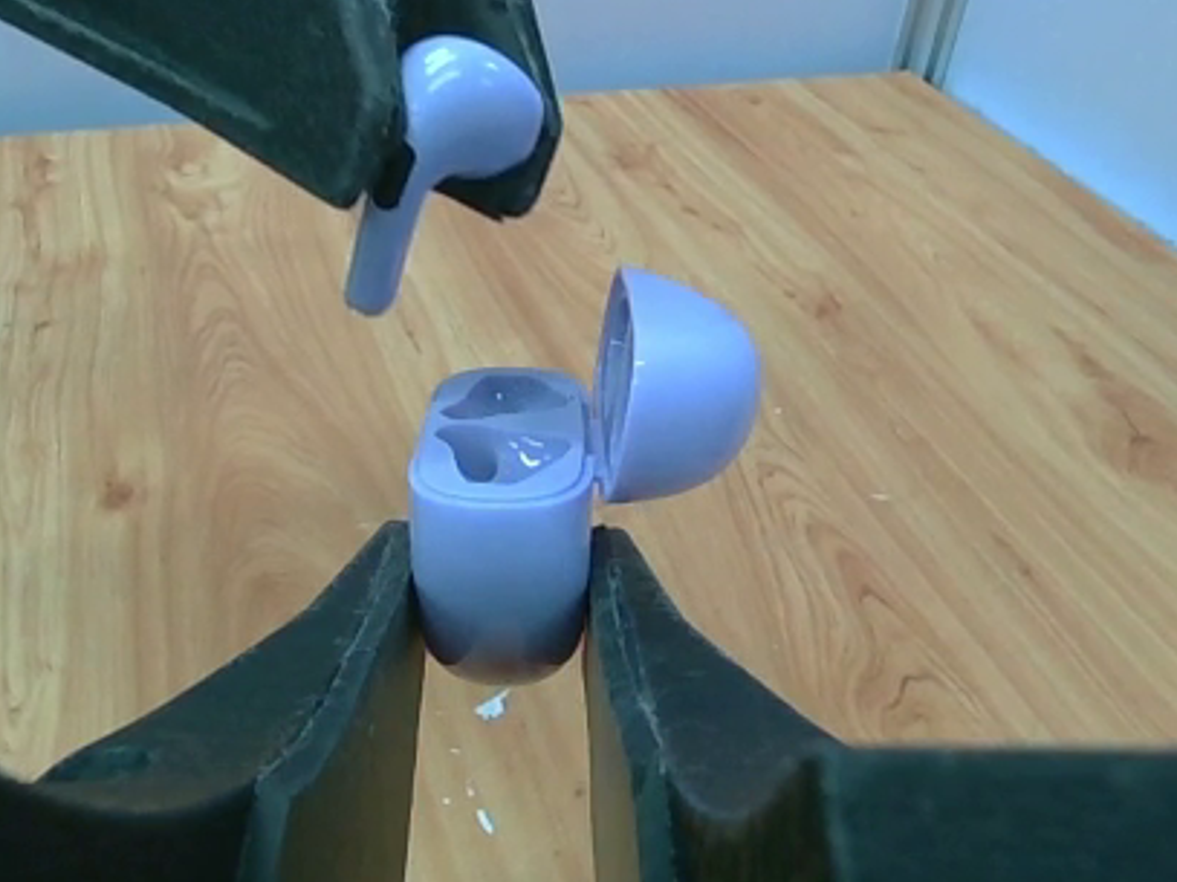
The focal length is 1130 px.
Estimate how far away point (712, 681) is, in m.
0.094
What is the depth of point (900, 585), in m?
0.423
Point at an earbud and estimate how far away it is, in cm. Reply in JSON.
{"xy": [469, 102], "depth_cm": 11.4}
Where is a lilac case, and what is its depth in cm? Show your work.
Location: (516, 455)
Endpoints: (423, 620), (693, 292)
Size in the image = √((693 - 423)² + (620 - 292)²) = 425 px
Real size ≈ 4.8 cm
Distance = focal length · real size / size in the image = 1130 · 4.8 / 425 = 12.8 cm
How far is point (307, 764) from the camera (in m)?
0.076
